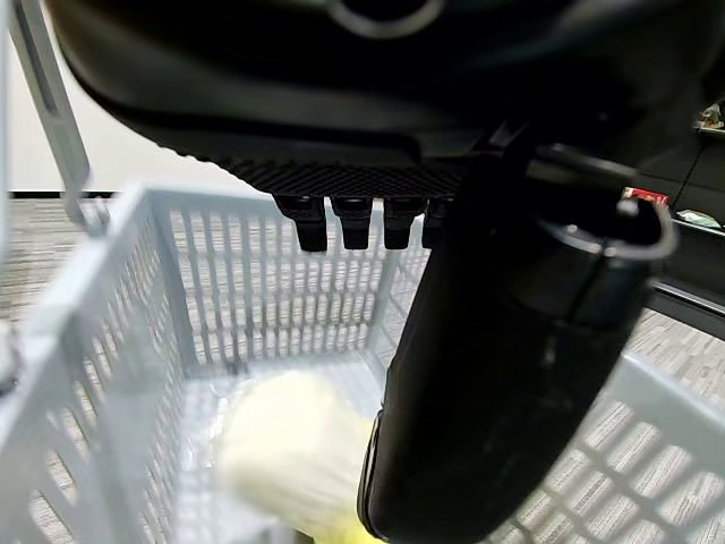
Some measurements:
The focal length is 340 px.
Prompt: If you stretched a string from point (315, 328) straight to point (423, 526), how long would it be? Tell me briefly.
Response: The distance is about 298 millimeters.

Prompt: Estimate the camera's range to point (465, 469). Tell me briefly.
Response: Estimated at 73 millimeters.

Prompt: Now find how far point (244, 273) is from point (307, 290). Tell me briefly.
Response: Just about 62 millimeters.

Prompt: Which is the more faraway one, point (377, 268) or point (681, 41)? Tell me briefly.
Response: Point (377, 268) lies farther out.

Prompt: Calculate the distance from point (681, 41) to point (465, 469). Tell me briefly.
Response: They're about 81 millimeters apart.

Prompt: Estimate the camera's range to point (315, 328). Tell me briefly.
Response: 373 millimeters, roughly.

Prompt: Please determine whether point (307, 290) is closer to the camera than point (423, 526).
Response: No

